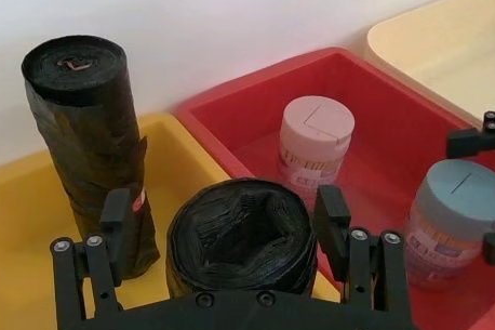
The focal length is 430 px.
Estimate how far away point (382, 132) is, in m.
0.384
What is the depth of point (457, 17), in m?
0.500
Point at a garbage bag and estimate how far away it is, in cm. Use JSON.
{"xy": [240, 240], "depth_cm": 13.2}
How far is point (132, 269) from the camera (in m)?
0.289
